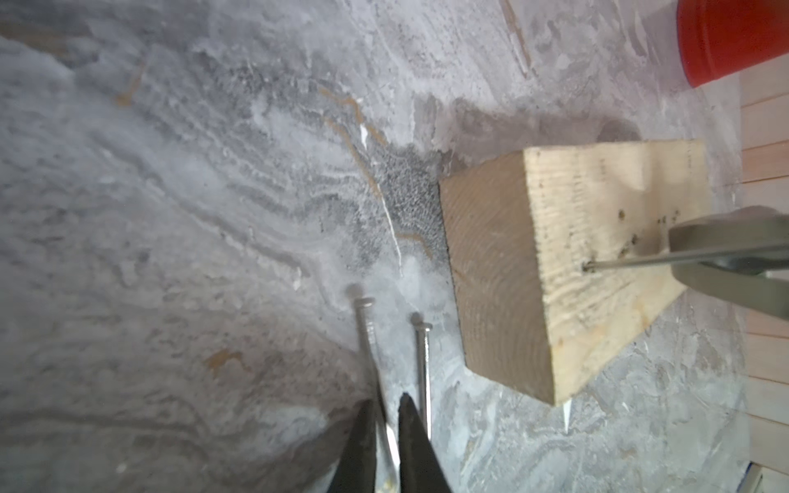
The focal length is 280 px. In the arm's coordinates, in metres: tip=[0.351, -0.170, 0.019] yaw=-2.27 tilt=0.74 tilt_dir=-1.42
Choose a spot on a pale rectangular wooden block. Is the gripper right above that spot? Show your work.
Pale rectangular wooden block: pixel (504, 277)
Going straight down, the gripper lands at: (380, 402)
Offset right in the image ≈ 0.032 m
Offset up in the image ≈ 0.041 m
Image right, in the arm's axes = (cos(yaw), sin(yaw)) = (cos(-2.27), sin(-2.27)) = (-0.644, -0.765)
Image up, in the arm's axes = (-sin(yaw), cos(yaw)) = (0.765, -0.644)
Move = offset right · image right + offset up · image up = 0.032 · (-0.644, -0.765) + 0.041 · (0.765, -0.644) = (0.011, -0.051) m
Target = tip + move = (0.351, -0.170) + (0.011, -0.051) = (0.362, -0.221) m
Length of the move = √(0.011² + (-0.051)²) = 0.052 m
Lined up (within 0.02 m)? 0.052 ≥ 0.02, so no
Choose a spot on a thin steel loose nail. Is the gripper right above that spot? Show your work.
Thin steel loose nail: pixel (368, 330)
Going straight down, the gripper lands at: (380, 402)
Offset right in the image ≈ -0.005 m
Offset up in the image ≈ 0.025 m
Image right, in the arm's axes = (cos(yaw), sin(yaw)) = (cos(-2.27), sin(-2.27)) = (-0.644, -0.765)
Image up, in the arm's axes = (-sin(yaw), cos(yaw)) = (0.765, -0.644)
Move = offset right · image right + offset up · image up = -0.005 · (-0.644, -0.765) + 0.025 · (0.765, -0.644) = (0.022, -0.012) m
Target = tip + move = (0.351, -0.170) + (0.022, -0.012) = (0.373, -0.182) m
Length of the move = √(0.022² + (-0.012)²) = 0.025 m
Lined up (within 0.02 m)? 0.025 ≥ 0.02, so no
